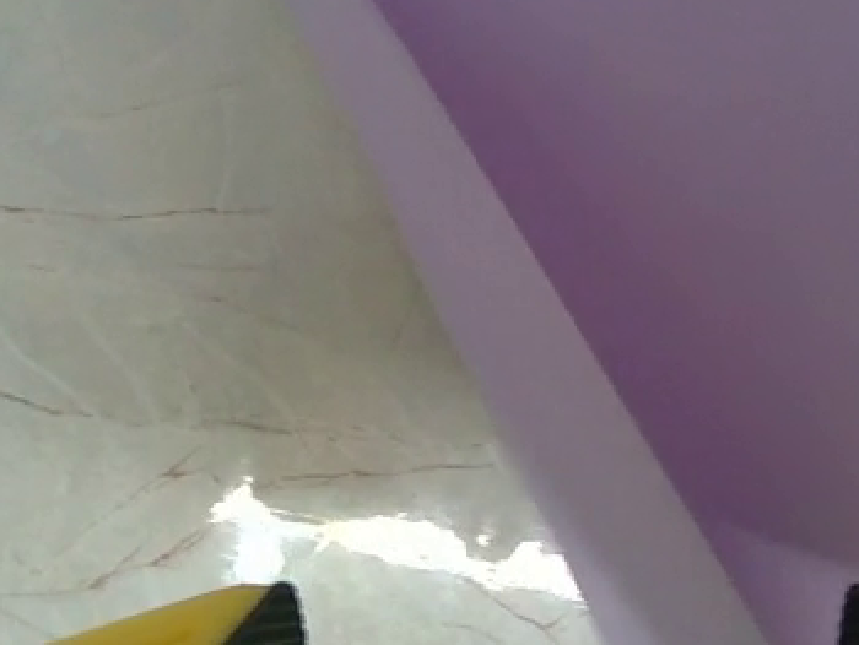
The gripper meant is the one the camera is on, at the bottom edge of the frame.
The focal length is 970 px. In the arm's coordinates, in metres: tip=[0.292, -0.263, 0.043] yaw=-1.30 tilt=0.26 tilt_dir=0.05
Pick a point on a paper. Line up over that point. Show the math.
Paper: at (717, 118)
Spot straight below the gripper: (555, 523)
Error right in the picture ≈ 0.017 m
Error up in the picture ≈ 0.048 m
Picture right, in the arm's axes = (cos(yaw), sin(yaw)) = (cos(-1.30), sin(-1.30)) = (0.267, -0.964)
Picture up, in the arm's axes = (-sin(yaw), cos(yaw)) = (0.964, 0.267)
Move = error right × picture right + error up × picture up = 0.017 × (0.267, -0.964) + 0.048 × (0.964, 0.267) = (0.051, -0.004) m
Goal = tip + move = (0.292, -0.263) + (0.051, -0.004) = (0.343, -0.267) m
Distance to move = √(0.051² + (-0.004)²) = 0.051 m
Lined up before the move (within 0.02 m)? 0.051 ≥ 0.02, so no
